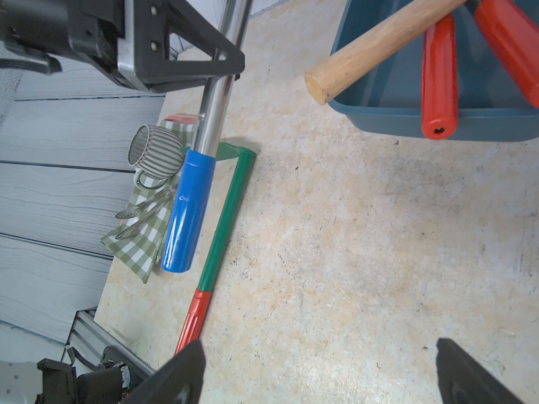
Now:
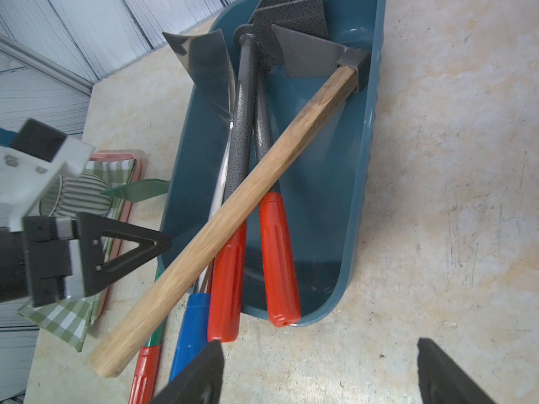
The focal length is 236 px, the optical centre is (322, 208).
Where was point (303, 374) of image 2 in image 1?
[340, 347]
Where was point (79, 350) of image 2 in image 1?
[144, 282]
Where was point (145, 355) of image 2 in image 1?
[198, 298]
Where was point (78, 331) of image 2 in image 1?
[145, 266]
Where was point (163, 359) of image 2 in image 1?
[212, 305]
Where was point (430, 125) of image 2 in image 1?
hidden
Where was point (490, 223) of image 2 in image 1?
out of view
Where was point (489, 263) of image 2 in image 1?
out of view
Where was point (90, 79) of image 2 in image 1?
[175, 49]
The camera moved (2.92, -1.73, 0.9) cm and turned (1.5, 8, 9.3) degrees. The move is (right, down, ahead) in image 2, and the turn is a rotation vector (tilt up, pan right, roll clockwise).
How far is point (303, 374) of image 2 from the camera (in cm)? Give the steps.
Match in image 1: (340, 347)
Lens distortion: small, but non-square pixels can throw off triangulation
Estimated depth ≈ 25.7 cm
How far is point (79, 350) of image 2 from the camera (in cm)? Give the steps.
Match in image 1: (144, 282)
Lens distortion: small, but non-square pixels can throw off triangulation
Estimated depth ≈ 38.6 cm
